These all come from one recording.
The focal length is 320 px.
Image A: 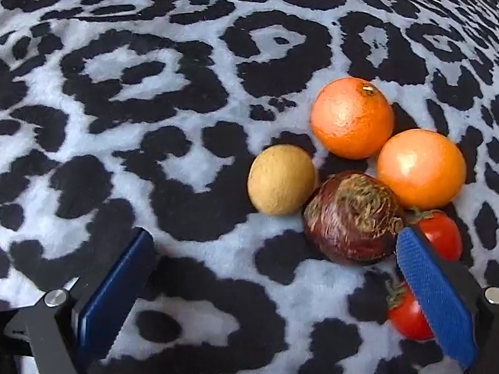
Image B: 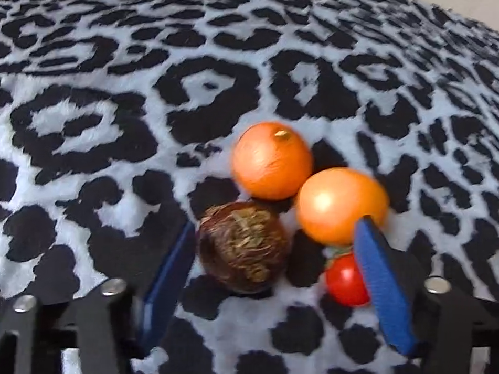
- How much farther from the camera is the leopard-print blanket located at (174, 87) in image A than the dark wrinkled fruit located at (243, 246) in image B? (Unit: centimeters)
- 4.0 centimetres
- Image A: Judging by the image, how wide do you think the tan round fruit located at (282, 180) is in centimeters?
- 2.6 centimetres
